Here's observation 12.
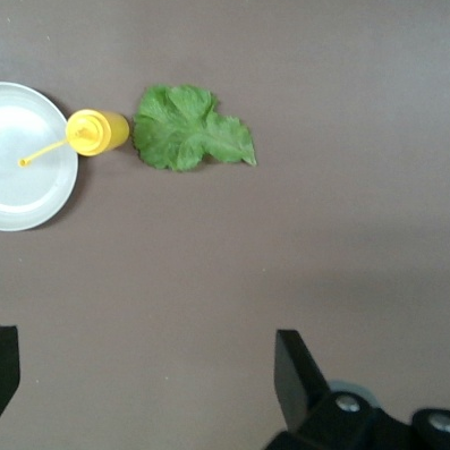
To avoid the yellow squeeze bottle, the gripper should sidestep right.
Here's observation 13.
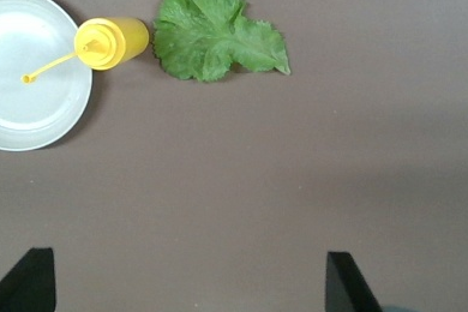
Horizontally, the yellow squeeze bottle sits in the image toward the left.
